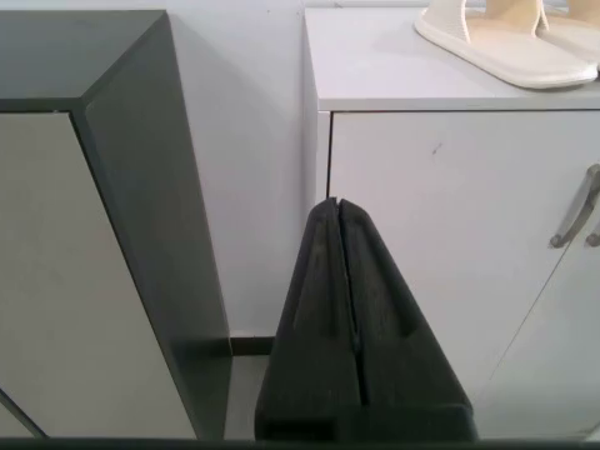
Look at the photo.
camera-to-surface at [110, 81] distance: 384 millimeters
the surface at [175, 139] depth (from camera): 568 millimeters
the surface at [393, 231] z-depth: 386 millimeters
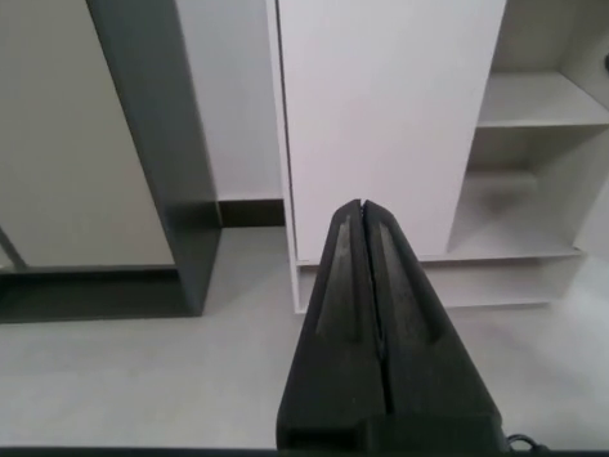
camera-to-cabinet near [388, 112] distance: 517 millimeters
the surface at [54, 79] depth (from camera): 503 millimeters
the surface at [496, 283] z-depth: 775 millimeters
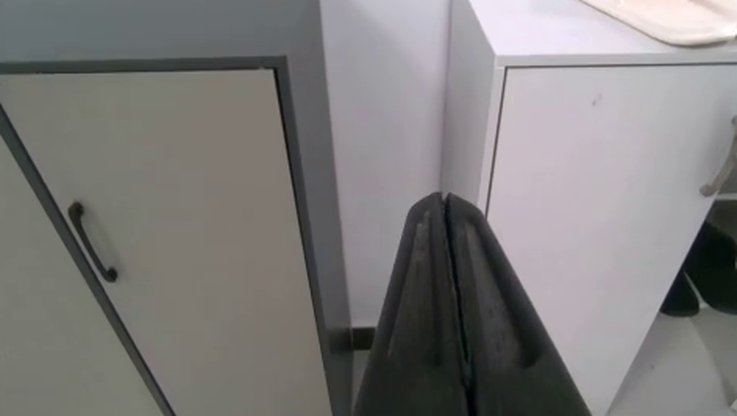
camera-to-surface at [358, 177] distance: 843 millimeters
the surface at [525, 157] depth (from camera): 491 millimeters
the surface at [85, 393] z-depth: 730 millimeters
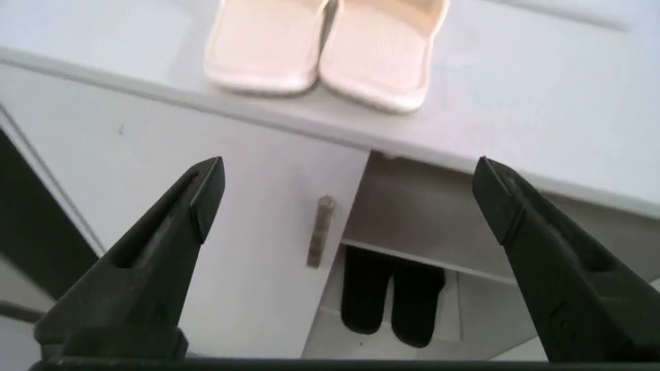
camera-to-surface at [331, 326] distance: 578 millimeters
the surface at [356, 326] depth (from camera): 549 millimeters
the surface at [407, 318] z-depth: 580 millimeters
